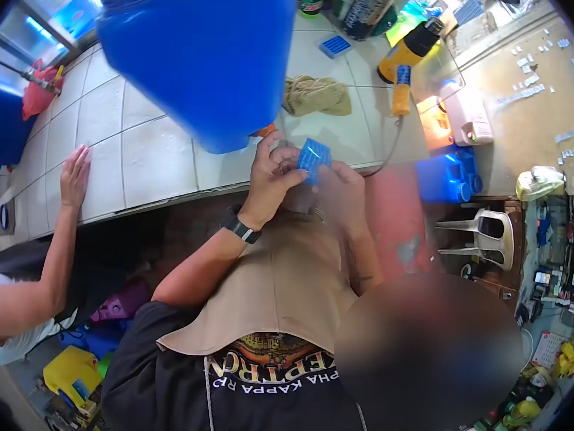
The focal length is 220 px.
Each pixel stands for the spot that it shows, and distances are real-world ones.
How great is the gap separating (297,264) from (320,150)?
197 millimetres

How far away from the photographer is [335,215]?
37.1 cm

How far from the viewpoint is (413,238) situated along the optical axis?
1.518 meters

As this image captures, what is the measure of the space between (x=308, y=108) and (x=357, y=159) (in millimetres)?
160

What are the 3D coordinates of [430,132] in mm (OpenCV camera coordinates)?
(983, -563, 1195)

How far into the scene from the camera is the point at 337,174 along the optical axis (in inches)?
14.11

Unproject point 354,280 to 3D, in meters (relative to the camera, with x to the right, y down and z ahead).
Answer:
(0.128, 0.122, 0.389)

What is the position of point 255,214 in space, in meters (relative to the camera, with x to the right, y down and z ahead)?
(-0.047, -0.001, 0.327)

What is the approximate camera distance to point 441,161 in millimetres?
1128

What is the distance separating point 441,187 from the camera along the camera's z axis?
3.887 ft

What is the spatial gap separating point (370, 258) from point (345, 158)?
232 mm

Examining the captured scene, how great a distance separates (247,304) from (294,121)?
385 mm

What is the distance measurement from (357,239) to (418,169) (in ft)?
4.306

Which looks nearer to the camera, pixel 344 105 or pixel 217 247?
pixel 217 247

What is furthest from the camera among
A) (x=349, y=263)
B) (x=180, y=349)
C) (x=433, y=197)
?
(x=433, y=197)

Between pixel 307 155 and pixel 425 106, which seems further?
pixel 425 106

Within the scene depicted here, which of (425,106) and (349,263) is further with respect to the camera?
(425,106)

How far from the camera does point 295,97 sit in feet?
1.397

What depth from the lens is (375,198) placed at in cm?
126.8

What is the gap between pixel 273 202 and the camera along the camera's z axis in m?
0.328

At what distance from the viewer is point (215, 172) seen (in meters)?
0.439

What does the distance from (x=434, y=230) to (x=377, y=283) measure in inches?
60.72

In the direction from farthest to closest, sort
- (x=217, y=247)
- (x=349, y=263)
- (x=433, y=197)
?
1. (x=433, y=197)
2. (x=349, y=263)
3. (x=217, y=247)
